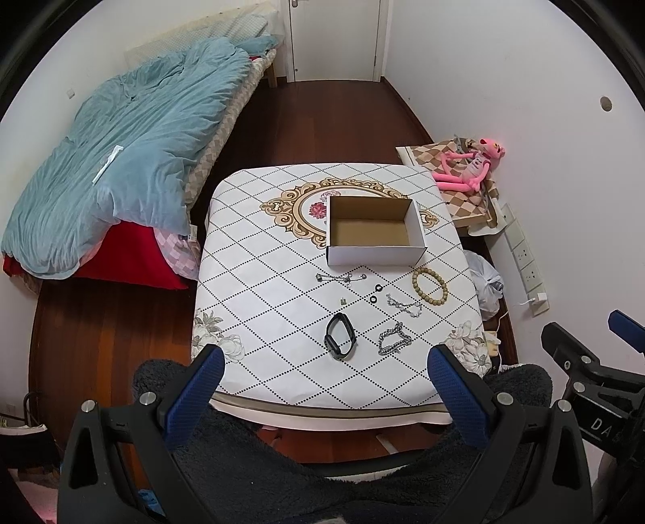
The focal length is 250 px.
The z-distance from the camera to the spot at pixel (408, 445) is 0.676 metres.
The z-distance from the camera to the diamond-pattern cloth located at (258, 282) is 0.464 metres.
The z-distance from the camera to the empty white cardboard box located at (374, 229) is 0.515 metres.
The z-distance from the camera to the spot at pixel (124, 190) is 0.412 metres.
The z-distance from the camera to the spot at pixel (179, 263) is 0.607 metres.
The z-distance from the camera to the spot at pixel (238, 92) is 0.888 metres.
